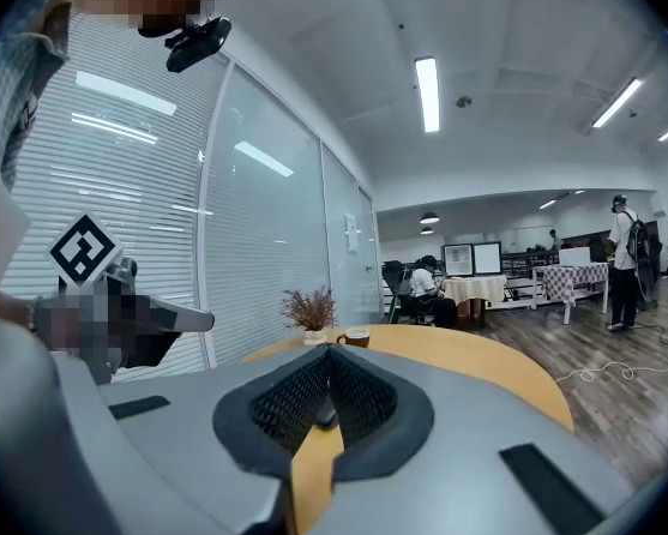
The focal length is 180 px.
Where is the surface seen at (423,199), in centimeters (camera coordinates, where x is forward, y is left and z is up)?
(310.9, -171.8, 127.9)

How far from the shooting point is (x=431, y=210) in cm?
432.8

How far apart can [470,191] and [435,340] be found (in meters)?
3.378

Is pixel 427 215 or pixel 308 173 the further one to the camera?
pixel 427 215

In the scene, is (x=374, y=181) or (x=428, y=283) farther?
(x=374, y=181)

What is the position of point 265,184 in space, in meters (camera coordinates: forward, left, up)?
(0.985, 0.412, 0.501)

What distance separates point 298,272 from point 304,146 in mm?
1085

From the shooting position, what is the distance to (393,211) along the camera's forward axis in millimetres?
3584

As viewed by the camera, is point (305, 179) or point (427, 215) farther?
point (427, 215)

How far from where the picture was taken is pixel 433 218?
4.201 m

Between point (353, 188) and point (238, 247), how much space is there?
6.731 feet

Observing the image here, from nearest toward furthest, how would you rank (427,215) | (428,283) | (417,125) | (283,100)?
(283,100) < (428,283) < (417,125) < (427,215)

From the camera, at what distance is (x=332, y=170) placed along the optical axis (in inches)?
73.21

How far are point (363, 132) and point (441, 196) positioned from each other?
188.3 centimetres

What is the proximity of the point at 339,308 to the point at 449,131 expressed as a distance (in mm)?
3878

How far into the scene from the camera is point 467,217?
403.9 centimetres

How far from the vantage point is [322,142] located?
164.0 cm

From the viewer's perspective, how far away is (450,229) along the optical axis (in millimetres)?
4356

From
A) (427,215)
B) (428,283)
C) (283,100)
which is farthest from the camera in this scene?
(427,215)

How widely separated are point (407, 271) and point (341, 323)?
3.612 ft

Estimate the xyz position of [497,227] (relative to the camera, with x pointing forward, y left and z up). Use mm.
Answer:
(3661, -4186, 986)

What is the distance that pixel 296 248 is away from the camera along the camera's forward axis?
4.018 feet

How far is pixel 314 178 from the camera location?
1.497 meters
